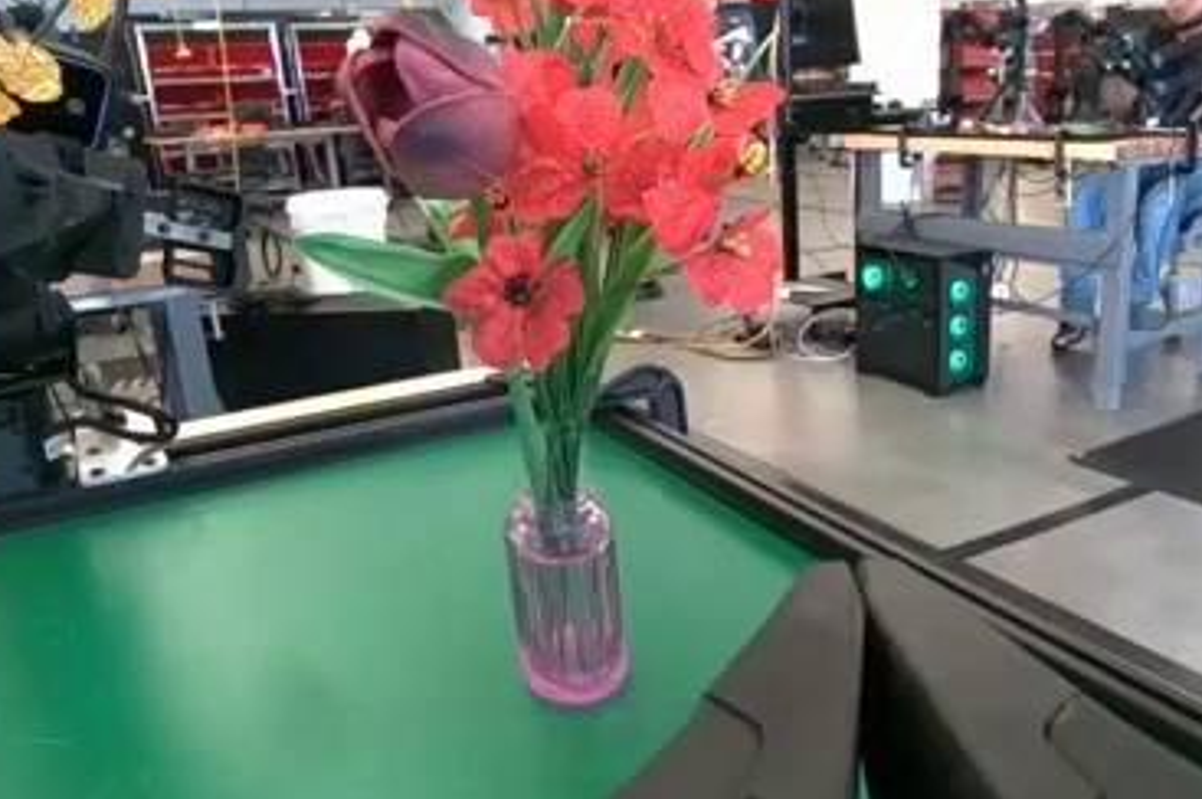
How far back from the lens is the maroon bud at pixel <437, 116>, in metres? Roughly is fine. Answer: Around 0.23 metres
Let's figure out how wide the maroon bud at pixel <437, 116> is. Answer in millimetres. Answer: Around 33 millimetres
